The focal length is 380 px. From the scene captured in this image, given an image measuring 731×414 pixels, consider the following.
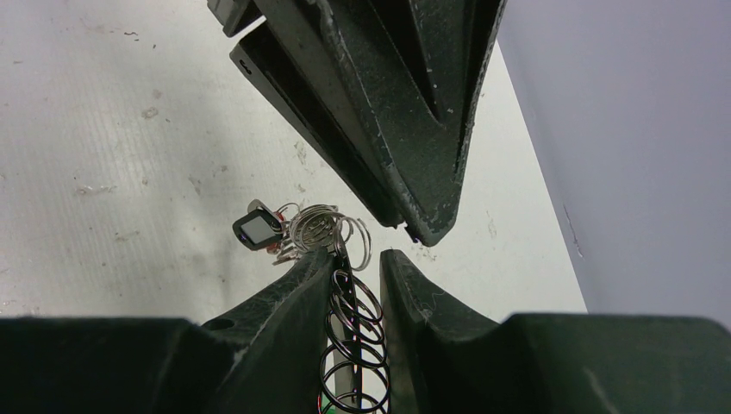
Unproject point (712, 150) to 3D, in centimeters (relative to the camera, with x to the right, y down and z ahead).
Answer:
(47.9, -7.7, 50.7)

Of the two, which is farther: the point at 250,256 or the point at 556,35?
the point at 556,35

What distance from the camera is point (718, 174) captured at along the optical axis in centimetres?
50.5

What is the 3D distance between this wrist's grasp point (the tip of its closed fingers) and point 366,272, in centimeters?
20.9

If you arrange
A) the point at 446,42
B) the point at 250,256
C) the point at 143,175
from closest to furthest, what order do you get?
the point at 446,42, the point at 143,175, the point at 250,256

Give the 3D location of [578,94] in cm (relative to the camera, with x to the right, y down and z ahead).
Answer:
(36.3, -18.8, 62.4)

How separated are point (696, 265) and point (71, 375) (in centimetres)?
72.1

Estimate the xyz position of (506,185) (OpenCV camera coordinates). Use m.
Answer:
(0.216, -0.031, 0.562)

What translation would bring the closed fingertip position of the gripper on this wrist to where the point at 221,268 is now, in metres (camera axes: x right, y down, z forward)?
(-0.099, 0.027, 0.122)

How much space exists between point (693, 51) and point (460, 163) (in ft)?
2.023

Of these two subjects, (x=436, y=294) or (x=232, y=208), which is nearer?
(x=436, y=294)

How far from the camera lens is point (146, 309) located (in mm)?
235

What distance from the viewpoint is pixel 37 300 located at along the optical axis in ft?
0.672

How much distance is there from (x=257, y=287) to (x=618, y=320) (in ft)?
0.903

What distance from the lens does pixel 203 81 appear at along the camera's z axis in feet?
0.979

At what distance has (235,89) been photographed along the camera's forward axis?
1.034ft

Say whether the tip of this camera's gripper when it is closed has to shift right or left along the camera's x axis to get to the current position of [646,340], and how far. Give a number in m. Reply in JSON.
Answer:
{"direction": "right", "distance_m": 0.028}

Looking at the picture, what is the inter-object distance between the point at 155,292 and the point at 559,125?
66.3cm

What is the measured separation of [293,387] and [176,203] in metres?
0.226

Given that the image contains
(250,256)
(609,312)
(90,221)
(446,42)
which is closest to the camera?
(446,42)

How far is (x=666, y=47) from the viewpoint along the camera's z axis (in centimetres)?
52.7

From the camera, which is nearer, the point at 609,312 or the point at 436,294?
the point at 436,294

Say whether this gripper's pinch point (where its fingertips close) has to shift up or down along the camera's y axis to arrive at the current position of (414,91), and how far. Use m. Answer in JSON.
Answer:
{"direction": "up", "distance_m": 0.047}

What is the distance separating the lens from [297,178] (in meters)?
0.332

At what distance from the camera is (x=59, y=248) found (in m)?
0.216

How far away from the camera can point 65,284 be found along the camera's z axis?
214 mm

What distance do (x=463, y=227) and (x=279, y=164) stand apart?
9.91 inches
